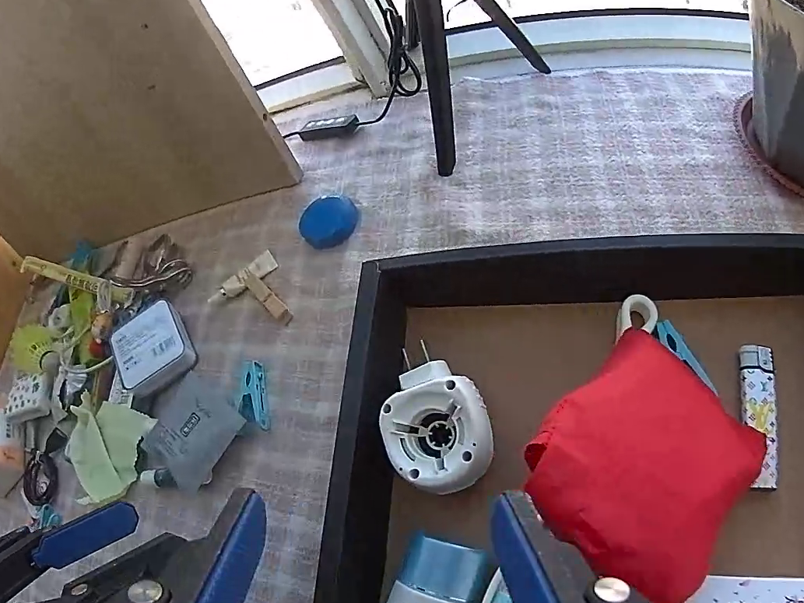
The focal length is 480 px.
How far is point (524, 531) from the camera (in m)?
0.092
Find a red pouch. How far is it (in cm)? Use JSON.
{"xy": [640, 467], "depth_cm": 18.0}
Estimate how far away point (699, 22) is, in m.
0.285
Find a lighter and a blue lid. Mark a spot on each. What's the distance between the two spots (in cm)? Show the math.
Lighter: at (757, 386), depth ≈ 20.2 cm
Blue lid: at (329, 218), depth ≈ 36.9 cm
Difference across the image ≈ 27.9 cm
Depth difference = 36.9 - 20.2 = 16.7 cm
Straight-line distance = √(difference across the image² + depth difference²) = √(27.9² + 16.7²) = 32.5 cm
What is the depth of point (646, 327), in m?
0.236
